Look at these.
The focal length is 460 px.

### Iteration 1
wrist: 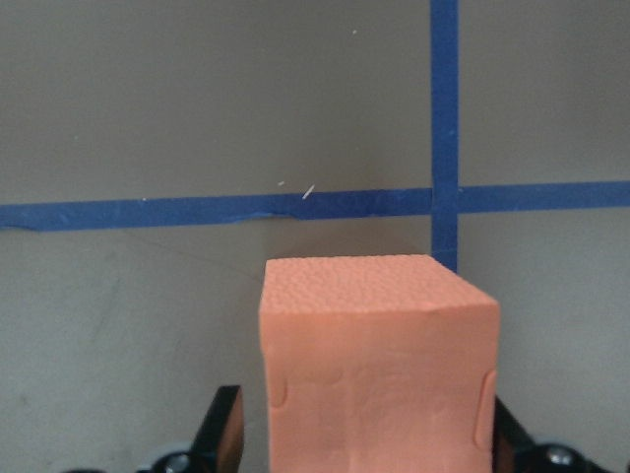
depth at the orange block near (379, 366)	11.0 centimeters
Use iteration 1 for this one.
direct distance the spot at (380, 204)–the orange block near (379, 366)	6.9 centimeters
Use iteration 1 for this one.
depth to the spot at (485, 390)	11.3 centimeters

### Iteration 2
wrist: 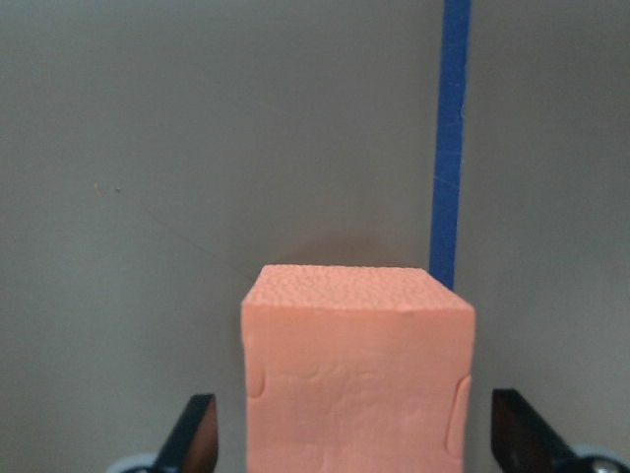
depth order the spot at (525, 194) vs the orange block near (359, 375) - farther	the spot at (525, 194)
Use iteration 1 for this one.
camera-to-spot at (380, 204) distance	16.3 centimeters
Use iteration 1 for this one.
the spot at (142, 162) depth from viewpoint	15.6 centimeters
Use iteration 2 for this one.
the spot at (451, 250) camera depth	17.9 centimeters
